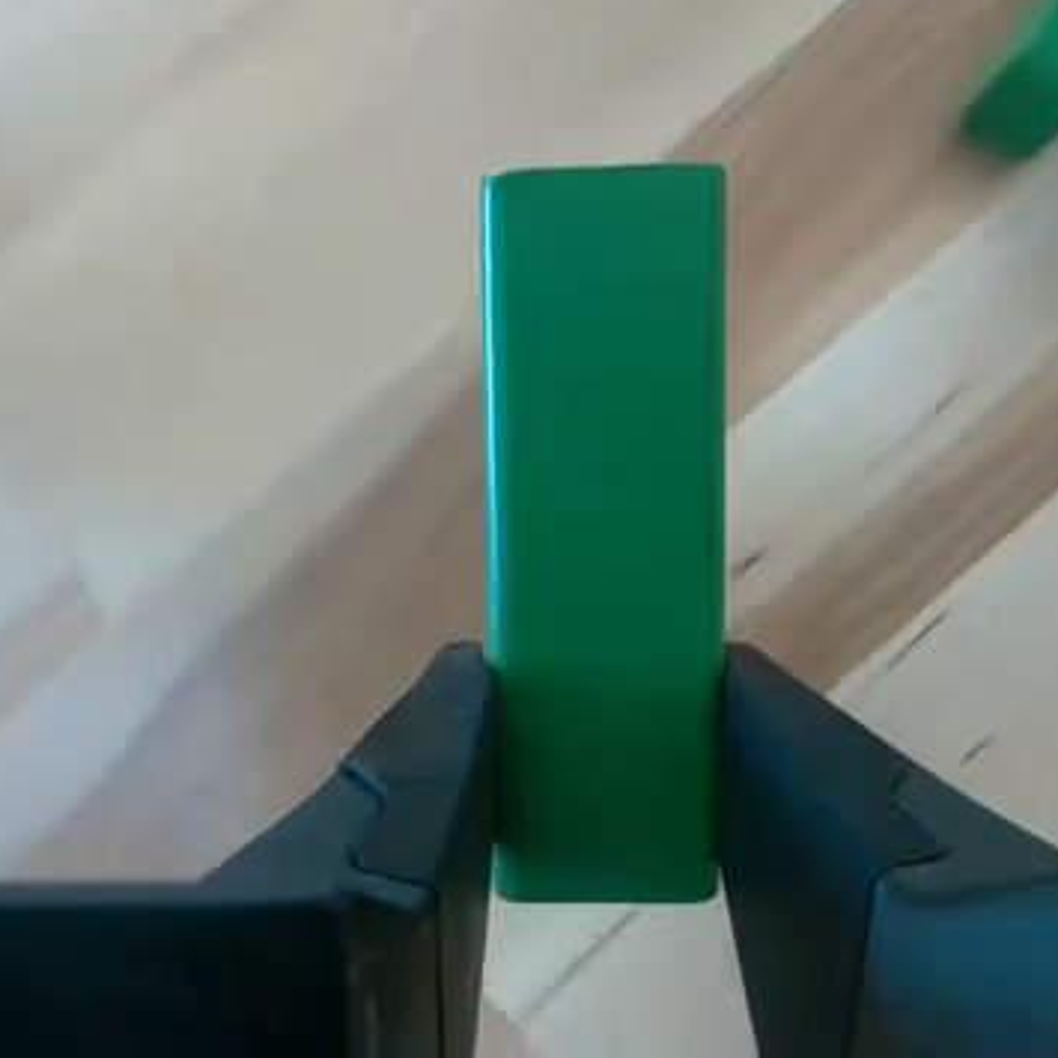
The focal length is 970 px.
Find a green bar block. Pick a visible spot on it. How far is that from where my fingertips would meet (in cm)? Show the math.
Where the fingertips would meet: pixel (602, 700), depth ≈ 11.0 cm
Green bar block: pixel (603, 287), depth ≈ 9.0 cm
Forward = object depth - fingertip depth = 9.0 - 11.0 = -2.0 cm
Right of the fingertips ≈ -0.2 cm
Down from the fingertips ≈ -4.2 cm
Straight-line distance = √(forward² + right² + down²) = √((-2.0)² + (-0.2)² + (-4.2)²) = 4.7 cm
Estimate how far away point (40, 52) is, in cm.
16.8
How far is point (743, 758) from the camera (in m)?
0.09
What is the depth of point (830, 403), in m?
0.16
